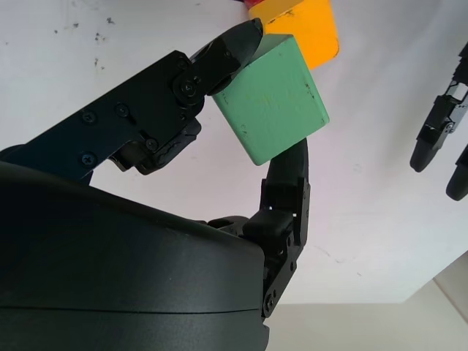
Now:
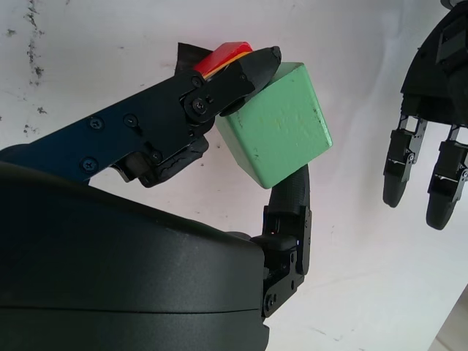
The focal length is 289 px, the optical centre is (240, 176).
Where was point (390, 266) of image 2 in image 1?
[406, 210]
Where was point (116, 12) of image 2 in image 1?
out of view
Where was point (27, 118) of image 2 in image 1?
[100, 28]
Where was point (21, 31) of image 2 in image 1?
out of view
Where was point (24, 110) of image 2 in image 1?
[98, 21]
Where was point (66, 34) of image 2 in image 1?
out of view
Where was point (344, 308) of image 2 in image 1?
[353, 238]
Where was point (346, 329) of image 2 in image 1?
[351, 255]
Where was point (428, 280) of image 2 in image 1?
[441, 229]
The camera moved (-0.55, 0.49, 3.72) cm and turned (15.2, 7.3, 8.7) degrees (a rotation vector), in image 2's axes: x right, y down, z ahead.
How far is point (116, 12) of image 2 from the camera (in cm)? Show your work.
Match in image 1: out of view, so can't triangulate
Depth by eye ≈ 22.0 cm
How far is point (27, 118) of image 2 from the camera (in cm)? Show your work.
Match in image 1: (100, 28)
Lens distortion: small
With the camera's turn undone = (100, 28) rotated by (-15.2, -7.3, -8.7) degrees = (51, 132)
Shift in x = 51 - 27 = 24 px
Pixels from centre = 51 - 240 = -189 px
Depth = (focal length · move right - pixels from centre · move ahead) / shift = (289 · (-0.55) - (-189) · 3.72) / 24 = (-158.95 - (-703.08)) / 24 = 544.13 / 24 = 22.7 cm
